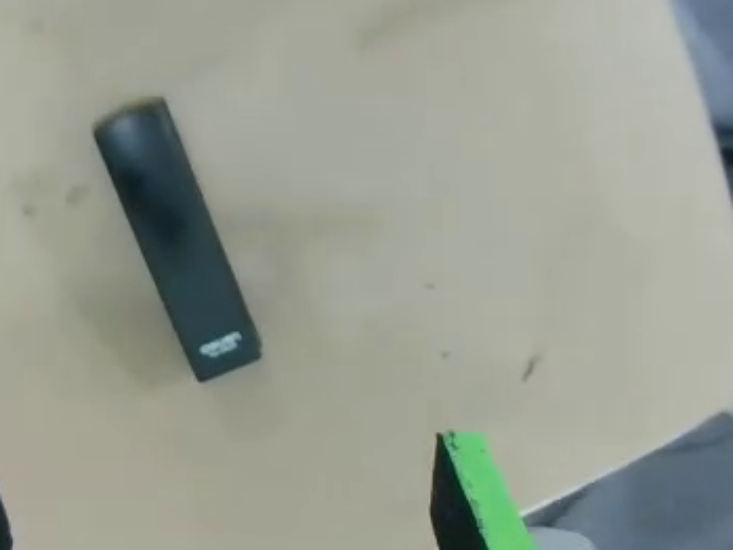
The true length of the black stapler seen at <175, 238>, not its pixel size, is 10.9 cm.
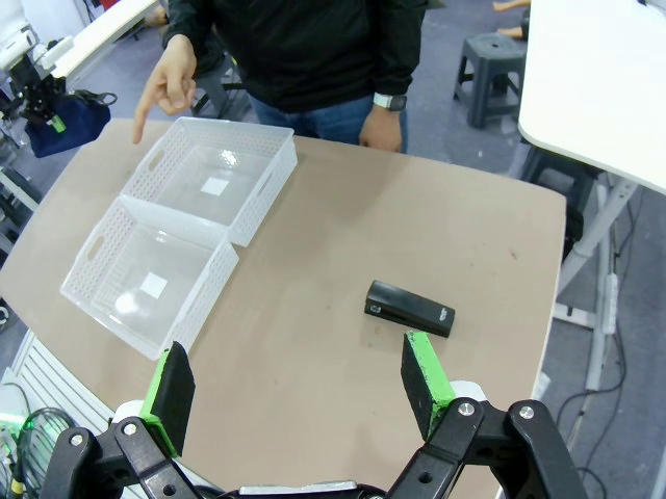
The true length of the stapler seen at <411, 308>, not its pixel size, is 11.3 cm.
